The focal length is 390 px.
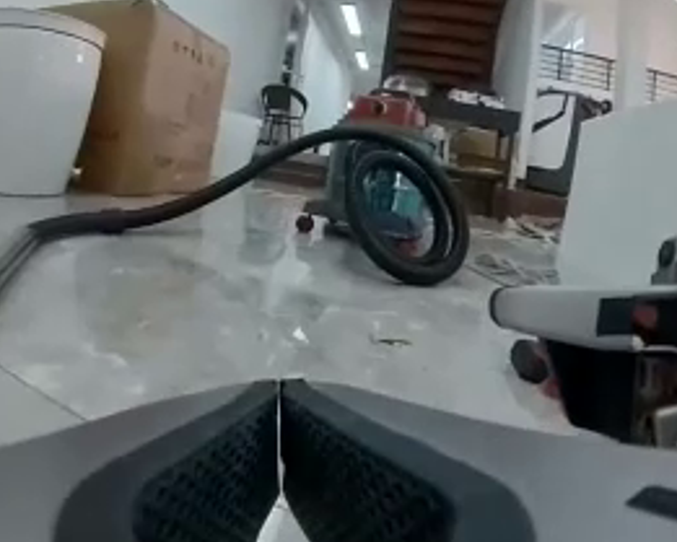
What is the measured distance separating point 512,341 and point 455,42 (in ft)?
16.15

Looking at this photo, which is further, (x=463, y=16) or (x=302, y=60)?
(x=302, y=60)

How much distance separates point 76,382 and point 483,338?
0.49 m

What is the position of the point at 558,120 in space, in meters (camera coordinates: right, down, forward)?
(2.207, -1.379, 3.503)

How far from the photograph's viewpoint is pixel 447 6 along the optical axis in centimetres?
388.0

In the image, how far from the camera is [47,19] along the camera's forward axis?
25.24 inches

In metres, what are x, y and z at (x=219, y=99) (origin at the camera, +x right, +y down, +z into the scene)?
(-0.483, -0.699, 1.456)

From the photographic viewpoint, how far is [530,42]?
3241mm

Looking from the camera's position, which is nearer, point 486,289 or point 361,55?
point 486,289

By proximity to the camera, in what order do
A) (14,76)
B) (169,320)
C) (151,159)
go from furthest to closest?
(151,159) → (14,76) → (169,320)

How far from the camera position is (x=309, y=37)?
492.6 centimetres

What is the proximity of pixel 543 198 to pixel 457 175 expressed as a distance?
0.83m

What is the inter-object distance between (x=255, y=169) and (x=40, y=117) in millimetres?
571

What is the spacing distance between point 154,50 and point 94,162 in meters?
0.41

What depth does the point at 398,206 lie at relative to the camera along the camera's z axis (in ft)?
3.69

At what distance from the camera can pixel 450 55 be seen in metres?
4.49

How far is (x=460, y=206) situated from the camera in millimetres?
883

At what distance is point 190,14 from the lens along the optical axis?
2321 mm

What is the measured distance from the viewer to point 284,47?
14.243 ft

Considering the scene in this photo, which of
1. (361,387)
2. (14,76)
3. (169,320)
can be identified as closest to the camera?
(361,387)

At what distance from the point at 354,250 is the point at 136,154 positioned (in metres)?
0.75

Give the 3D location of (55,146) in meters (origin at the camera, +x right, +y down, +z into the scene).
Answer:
(-0.732, -0.304, 0.824)

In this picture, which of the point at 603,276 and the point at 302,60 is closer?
the point at 603,276
